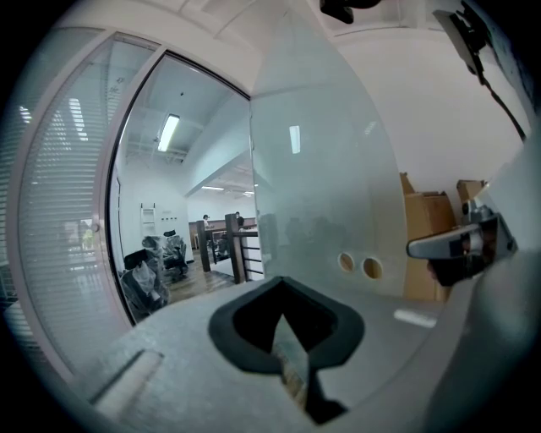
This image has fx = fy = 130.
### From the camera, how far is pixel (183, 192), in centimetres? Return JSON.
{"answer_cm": 307.6}

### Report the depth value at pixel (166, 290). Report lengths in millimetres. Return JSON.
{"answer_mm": 1217}

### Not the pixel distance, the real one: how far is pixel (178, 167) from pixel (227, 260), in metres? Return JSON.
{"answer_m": 2.993}

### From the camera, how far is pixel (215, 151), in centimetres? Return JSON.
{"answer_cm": 204.4}

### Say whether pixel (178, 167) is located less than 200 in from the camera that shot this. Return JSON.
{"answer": true}

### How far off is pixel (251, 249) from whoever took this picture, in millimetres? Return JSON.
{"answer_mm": 1646}

